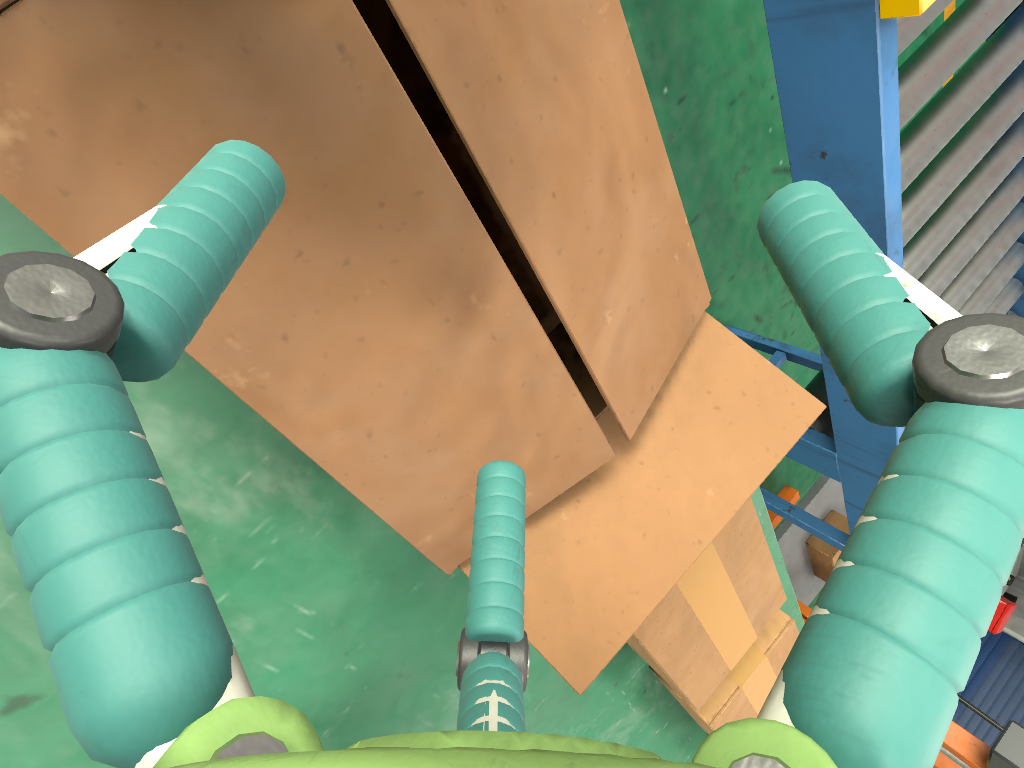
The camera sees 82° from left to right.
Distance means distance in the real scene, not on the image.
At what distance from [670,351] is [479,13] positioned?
8.36 inches

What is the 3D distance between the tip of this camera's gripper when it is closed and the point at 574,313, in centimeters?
15.5

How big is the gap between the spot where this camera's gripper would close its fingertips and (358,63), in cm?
11.7

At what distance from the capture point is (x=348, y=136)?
0.652 ft

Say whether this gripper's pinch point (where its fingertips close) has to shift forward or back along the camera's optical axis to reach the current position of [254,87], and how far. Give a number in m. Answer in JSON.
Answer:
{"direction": "forward", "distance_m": 0.053}

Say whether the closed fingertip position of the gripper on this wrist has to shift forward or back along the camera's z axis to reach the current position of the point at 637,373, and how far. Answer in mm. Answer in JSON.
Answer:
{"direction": "forward", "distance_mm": 202}

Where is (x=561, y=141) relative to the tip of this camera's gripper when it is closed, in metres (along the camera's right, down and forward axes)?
(0.021, -0.090, 0.125)

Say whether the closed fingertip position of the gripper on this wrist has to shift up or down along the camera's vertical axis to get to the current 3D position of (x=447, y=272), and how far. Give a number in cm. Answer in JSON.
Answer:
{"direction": "up", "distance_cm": 3.0}

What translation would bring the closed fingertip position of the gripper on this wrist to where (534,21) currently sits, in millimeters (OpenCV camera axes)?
(8, -128, 102)

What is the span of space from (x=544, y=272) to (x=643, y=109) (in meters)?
0.108

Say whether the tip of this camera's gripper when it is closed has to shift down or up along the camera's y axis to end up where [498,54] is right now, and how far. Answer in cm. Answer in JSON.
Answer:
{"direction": "up", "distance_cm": 10.9}

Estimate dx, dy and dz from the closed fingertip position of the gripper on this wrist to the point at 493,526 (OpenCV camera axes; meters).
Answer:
(-0.005, 0.052, 0.021)

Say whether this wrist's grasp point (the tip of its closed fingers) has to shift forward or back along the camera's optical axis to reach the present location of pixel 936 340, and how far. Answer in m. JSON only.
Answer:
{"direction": "back", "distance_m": 0.058}

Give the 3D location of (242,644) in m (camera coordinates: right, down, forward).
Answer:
(-0.181, 0.175, 0.394)

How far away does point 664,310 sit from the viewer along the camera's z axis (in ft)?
1.121

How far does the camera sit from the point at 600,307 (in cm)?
29.5

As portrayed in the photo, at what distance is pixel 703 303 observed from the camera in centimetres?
37.6

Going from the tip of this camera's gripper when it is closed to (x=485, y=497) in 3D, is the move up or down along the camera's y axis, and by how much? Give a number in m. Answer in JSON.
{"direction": "down", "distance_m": 0.046}

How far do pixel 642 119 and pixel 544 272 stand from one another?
104 mm

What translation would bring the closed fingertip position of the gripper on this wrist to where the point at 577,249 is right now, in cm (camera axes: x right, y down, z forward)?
(3.0, -4.7, 14.5)
